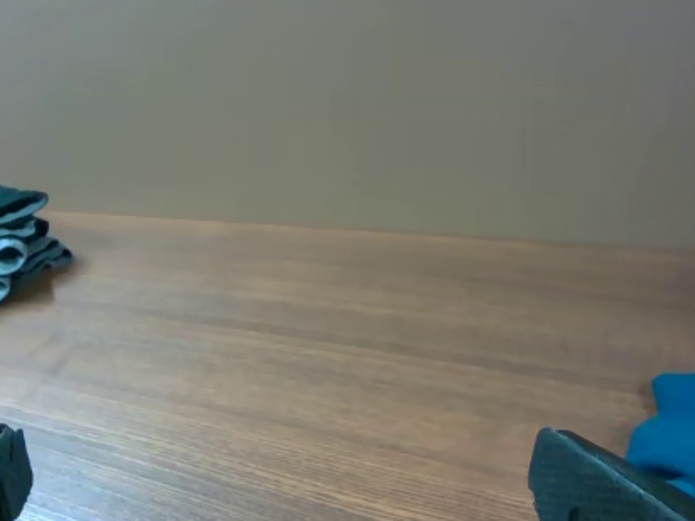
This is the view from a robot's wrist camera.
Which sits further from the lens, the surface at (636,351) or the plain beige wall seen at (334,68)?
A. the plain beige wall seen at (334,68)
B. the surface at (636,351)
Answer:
A. the plain beige wall seen at (334,68)
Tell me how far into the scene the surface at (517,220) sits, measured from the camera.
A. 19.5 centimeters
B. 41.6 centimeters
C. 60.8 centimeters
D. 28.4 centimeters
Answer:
C. 60.8 centimeters
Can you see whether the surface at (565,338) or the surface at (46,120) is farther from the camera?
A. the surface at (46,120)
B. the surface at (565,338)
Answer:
A. the surface at (46,120)
